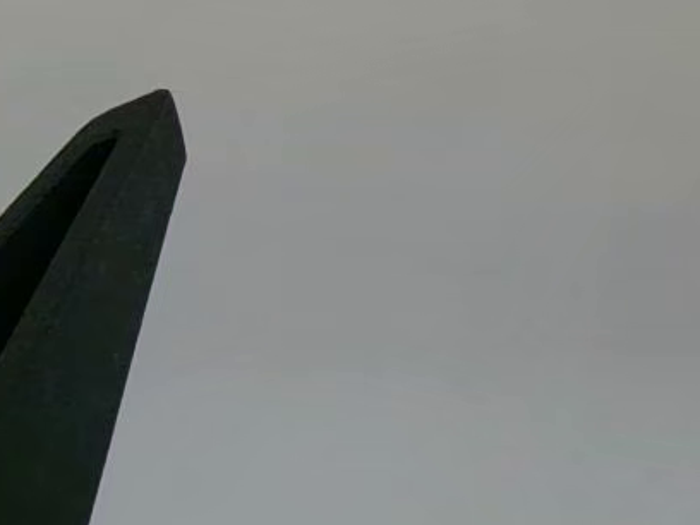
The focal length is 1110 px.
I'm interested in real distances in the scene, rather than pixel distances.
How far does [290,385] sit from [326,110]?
13.3cm

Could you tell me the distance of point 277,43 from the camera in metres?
0.46

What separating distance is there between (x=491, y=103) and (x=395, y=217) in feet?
0.24

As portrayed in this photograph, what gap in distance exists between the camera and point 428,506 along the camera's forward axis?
0.29 meters

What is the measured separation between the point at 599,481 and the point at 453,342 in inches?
2.48

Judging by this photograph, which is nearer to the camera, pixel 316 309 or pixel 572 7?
pixel 316 309

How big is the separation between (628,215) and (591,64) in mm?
92

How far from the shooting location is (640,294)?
34.3 cm

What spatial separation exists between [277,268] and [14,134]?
0.411 feet

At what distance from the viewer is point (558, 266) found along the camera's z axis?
1.161ft

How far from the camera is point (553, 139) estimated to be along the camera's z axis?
0.40m

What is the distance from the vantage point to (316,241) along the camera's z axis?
371mm

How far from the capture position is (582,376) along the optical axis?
321 millimetres

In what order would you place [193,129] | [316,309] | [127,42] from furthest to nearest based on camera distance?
[127,42]
[193,129]
[316,309]

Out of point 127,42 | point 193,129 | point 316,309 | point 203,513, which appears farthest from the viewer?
point 127,42

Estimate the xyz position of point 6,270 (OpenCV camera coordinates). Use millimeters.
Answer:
(-29, 0, 100)

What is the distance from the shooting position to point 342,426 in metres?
0.32

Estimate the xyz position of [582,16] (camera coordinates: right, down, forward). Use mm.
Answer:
(100, -106, 461)

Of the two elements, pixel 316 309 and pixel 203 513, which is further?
pixel 316 309

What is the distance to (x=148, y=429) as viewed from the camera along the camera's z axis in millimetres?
320

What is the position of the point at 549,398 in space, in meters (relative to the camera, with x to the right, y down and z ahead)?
(0.058, 0.039, 0.317)

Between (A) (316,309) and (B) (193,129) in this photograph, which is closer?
(A) (316,309)

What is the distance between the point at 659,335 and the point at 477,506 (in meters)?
0.08
